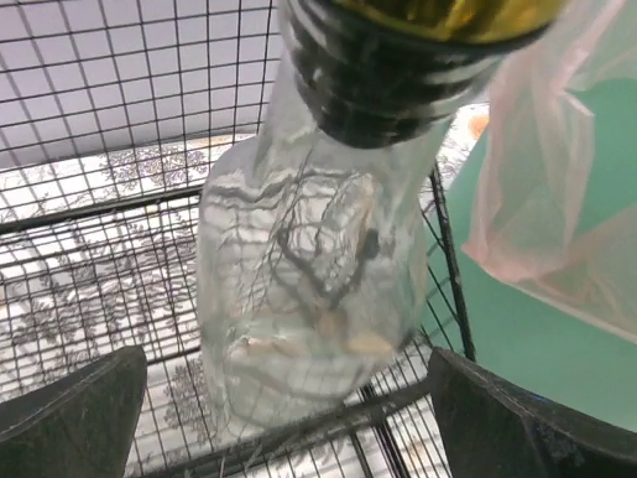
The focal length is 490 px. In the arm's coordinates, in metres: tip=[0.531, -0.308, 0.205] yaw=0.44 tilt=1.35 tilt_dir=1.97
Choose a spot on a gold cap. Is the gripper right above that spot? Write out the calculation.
Gold cap: at (465, 21)
Going straight down, the gripper lands at: (287, 360)
Gap right in the image ≈ 0.001 m
Gap up in the image ≈ -0.004 m
Image right, in the arm's axes = (cos(yaw), sin(yaw)) = (cos(0.44), sin(0.44)) = (0.905, 0.426)
Image up, in the arm's axes = (-sin(yaw), cos(yaw)) = (-0.426, 0.905)
Move = gap right * image right + gap up * image up = 0.001 * (0.905, 0.426) + (-0.004) * (-0.426, 0.905) = (0.003, -0.003) m
New position = tip + move = (0.531, -0.308) + (0.003, -0.003) = (0.534, -0.311) m
Length of the move = sqrt(0.003^2 + (-0.003)^2) = 0.004 m
Lined up (within 0.02 m)? 0.004 < 0.02, so yes
